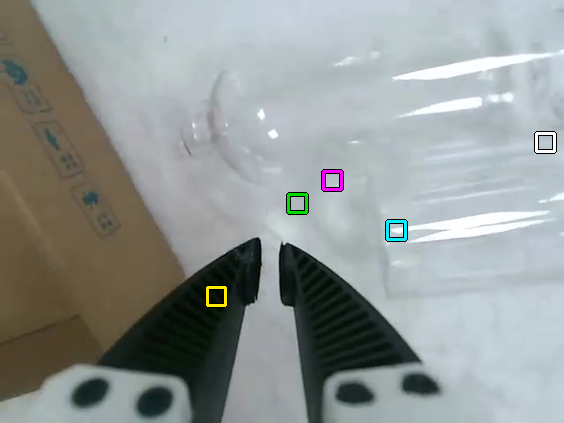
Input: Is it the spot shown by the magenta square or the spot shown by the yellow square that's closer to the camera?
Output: The spot shown by the yellow square.
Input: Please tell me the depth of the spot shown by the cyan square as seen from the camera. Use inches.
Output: 6.0 inches.
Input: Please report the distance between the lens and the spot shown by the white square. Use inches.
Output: 5.4 inches.
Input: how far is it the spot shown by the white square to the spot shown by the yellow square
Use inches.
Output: 4.8 inches.
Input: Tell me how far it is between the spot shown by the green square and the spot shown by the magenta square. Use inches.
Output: 0.6 inches.
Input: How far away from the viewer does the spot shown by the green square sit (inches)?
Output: 6.1 inches.
